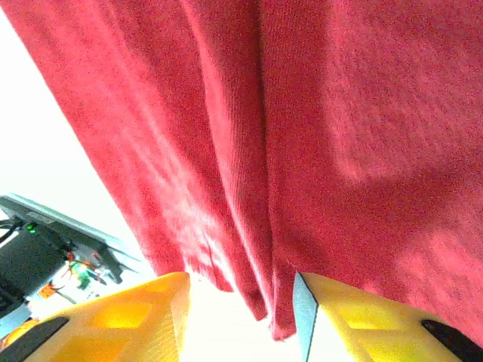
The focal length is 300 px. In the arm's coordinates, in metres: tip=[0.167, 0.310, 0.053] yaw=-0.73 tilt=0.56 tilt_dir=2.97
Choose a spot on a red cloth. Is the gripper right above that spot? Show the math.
Red cloth: pixel (267, 139)
Where the gripper would land: (294, 197)
Error right in the image ≈ -0.014 m
Error up in the image ≈ 0.023 m
Image right, in the arm's axes = (cos(yaw), sin(yaw)) = (cos(-0.73), sin(-0.73)) = (0.745, -0.667)
Image up, in the arm's axes = (-sin(yaw), cos(yaw)) = (0.667, 0.745)
Move = error right · image right + error up · image up = -0.014 · (0.745, -0.667) + 0.023 · (0.667, 0.745) = (0.005, 0.026) m
Target = tip + move = (0.167, 0.310) + (0.005, 0.026) = (0.172, 0.336) m
Length of the move = √(0.005² + 0.026²) = 0.026 m
Lined up (within 0.02 m)? 0.026 ≥ 0.02, so no
